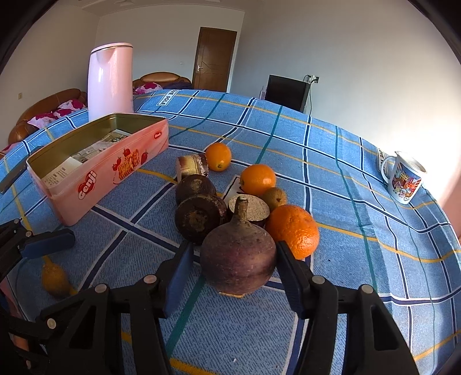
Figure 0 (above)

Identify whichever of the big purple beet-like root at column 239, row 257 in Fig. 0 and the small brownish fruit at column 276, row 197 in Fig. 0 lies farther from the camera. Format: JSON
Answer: {"value": "small brownish fruit"}
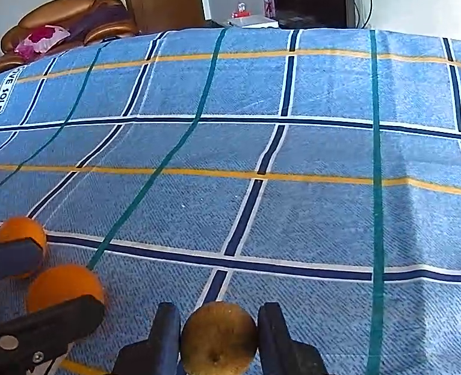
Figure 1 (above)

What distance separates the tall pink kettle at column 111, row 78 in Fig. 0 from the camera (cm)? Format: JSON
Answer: {"value_cm": 27.2}
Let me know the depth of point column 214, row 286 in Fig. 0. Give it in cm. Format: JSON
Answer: {"value_cm": 9.7}
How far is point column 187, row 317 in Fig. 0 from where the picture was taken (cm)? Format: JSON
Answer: {"value_cm": 9.1}
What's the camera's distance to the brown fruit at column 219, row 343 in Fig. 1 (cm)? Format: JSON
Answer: {"value_cm": 9.9}
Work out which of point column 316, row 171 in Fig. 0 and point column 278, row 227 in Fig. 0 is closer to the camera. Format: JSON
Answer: {"value": "point column 278, row 227 in Fig. 0"}
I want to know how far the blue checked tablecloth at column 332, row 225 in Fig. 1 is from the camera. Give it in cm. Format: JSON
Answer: {"value_cm": 20.2}
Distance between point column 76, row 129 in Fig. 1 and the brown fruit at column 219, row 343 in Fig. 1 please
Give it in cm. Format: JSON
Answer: {"value_cm": 31.8}
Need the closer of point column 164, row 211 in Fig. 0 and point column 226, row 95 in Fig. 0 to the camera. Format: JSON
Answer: {"value": "point column 164, row 211 in Fig. 0"}
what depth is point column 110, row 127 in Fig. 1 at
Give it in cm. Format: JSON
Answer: {"value_cm": 34.7}
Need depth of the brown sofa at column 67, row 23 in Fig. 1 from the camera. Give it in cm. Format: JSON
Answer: {"value_cm": 315.8}
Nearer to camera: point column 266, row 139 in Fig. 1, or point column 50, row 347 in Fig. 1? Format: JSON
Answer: {"value": "point column 50, row 347 in Fig. 1"}
